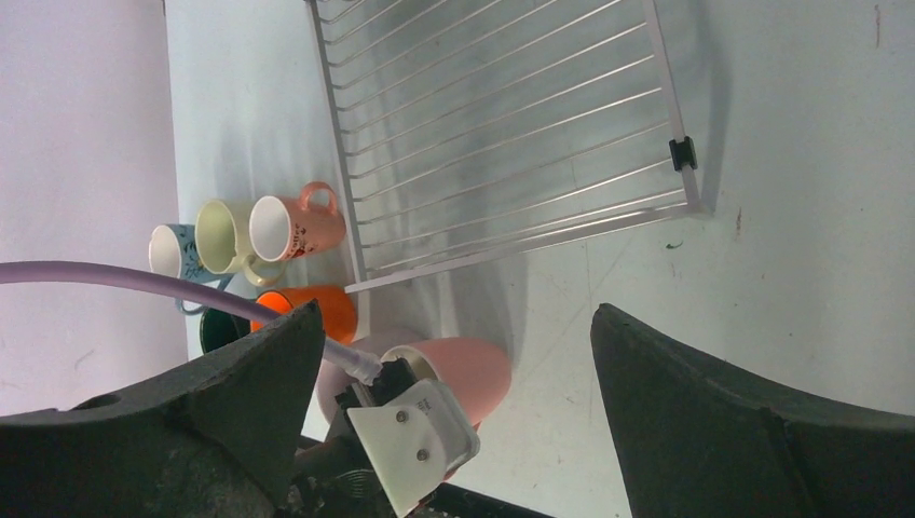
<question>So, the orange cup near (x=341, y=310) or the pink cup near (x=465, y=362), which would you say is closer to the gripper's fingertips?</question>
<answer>pink cup</answer>
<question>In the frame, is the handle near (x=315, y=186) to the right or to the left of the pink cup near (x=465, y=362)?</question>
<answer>left</answer>
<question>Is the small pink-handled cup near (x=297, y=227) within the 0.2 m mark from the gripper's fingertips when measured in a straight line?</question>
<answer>no</answer>
